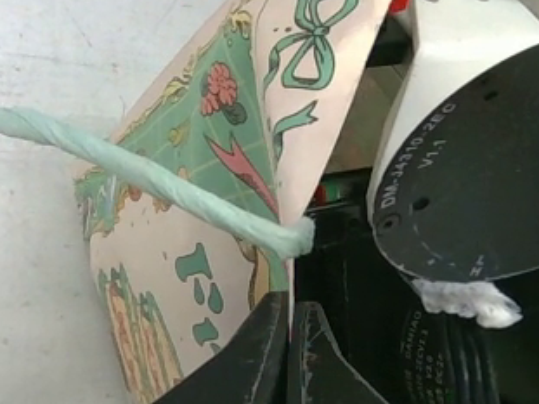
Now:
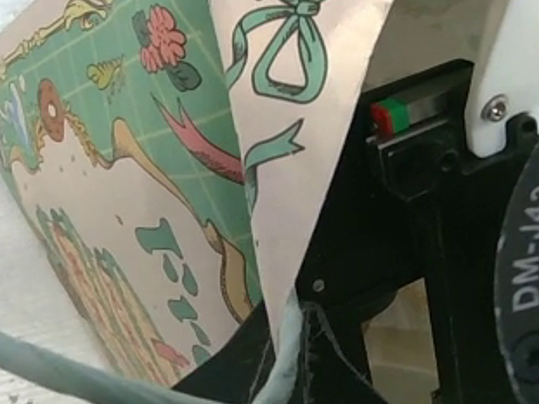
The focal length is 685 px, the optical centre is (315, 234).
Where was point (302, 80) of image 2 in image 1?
[316, 75]
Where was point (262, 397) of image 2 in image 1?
moved
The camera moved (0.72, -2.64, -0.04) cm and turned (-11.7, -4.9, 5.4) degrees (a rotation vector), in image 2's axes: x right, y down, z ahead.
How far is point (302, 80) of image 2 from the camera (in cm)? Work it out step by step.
In image 1: (316, 75)
Lens distortion: small
Corrected for the turn = (316, 75) rotated by (11.7, 4.9, -5.4) degrees = (354, -85)
Parallax in y = -85 - 80 = -165 px
Pixels from centre = -85 - 234 = -319 px
Depth = (focal length · move down - pixels from centre · move ahead) / parallax = (685 · (-2.64) - (-319) · (-0.04)) / (-165) = (-1808.4 - 12.76) / (-165) = -1821.16 / (-165) = 11.0 cm
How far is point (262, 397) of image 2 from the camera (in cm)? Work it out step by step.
In image 1: it moved, so can't triangulate
Depth by eye ≈ 9.1 cm
